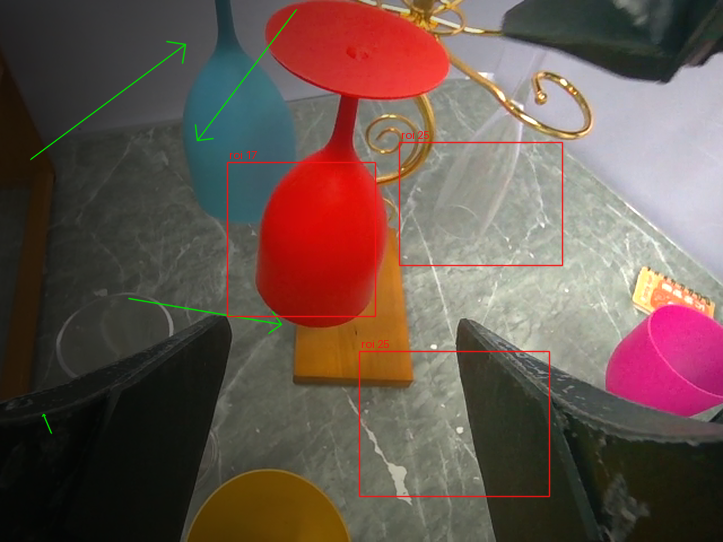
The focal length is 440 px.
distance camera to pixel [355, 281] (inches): 10.2
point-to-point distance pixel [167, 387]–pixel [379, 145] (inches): 26.1
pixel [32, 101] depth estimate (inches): 22.4
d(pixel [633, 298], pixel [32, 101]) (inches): 33.0
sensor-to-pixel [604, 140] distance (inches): 31.5
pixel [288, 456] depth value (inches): 15.7
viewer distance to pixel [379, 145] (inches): 28.2
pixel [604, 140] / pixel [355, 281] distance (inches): 29.3
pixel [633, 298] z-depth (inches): 23.4
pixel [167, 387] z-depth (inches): 4.0
